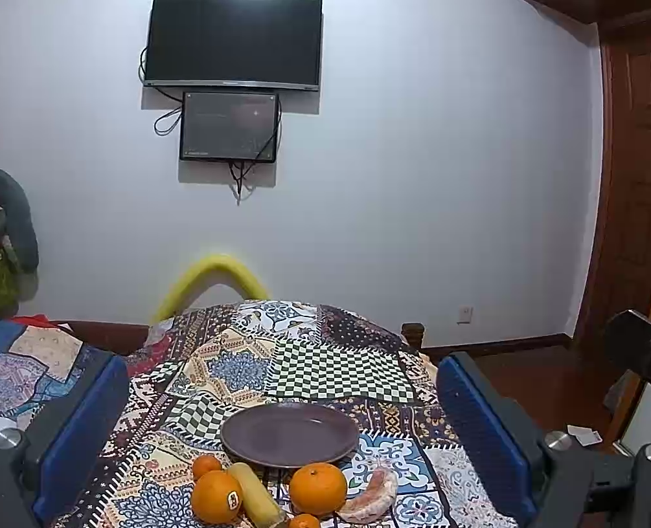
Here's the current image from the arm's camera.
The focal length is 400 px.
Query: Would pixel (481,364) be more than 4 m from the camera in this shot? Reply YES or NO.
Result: NO
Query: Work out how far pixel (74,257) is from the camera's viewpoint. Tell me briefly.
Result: Estimated at 1.55 m.
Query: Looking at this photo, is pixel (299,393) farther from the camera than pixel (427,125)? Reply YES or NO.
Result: NO
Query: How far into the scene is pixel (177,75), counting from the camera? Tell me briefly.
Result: Roughly 1.40 m.
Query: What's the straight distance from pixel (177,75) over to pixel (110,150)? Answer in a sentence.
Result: It's about 0.44 m.
